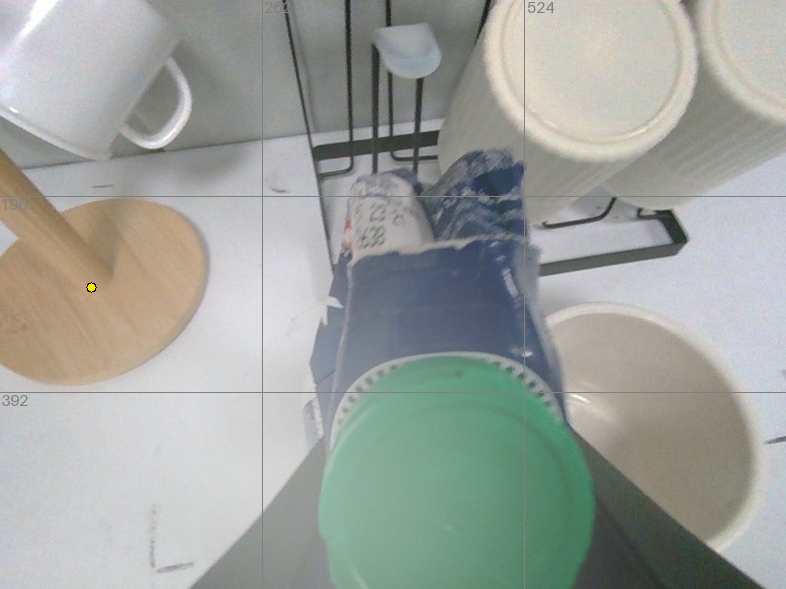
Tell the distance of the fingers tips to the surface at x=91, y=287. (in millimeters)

252mm

